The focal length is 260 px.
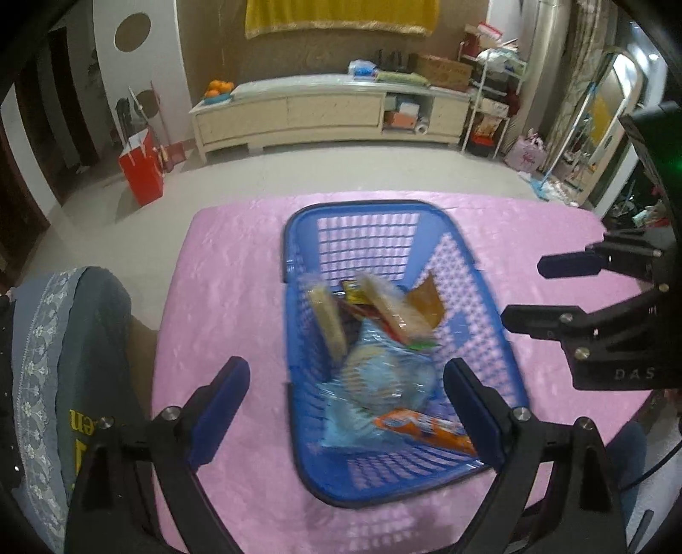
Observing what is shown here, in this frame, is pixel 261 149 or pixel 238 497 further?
pixel 261 149

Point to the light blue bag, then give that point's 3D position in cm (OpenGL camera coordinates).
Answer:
(384,375), at (3.3, -7.6, -21.4)

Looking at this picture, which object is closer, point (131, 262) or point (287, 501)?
point (287, 501)

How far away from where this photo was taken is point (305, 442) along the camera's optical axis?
14.2 centimetres

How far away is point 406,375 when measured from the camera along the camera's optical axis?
0.715 ft

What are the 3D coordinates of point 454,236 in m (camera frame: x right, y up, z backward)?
(0.112, 0.051, -0.250)

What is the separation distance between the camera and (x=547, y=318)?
0.331 feet

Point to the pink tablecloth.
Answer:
(222, 273)

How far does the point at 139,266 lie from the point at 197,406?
1.218 metres

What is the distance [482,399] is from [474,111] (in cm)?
184.0

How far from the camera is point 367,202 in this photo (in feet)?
0.864

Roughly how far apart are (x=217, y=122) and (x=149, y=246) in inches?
31.32

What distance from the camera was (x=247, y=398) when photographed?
0.264 metres

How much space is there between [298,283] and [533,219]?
1.854 feet

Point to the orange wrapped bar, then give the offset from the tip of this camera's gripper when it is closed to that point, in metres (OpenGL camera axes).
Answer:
[426,428], offset (0.060, -0.070, -0.035)

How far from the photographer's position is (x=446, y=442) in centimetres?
15.0

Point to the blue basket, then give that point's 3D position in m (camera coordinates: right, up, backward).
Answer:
[299, 239], at (-0.045, 0.046, -0.253)

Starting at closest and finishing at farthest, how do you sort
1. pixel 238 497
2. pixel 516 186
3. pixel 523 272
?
pixel 238 497
pixel 523 272
pixel 516 186

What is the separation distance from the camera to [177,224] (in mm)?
1045

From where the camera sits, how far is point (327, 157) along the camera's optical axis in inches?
53.17

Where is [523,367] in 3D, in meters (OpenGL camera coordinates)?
(0.250, -0.113, -0.292)
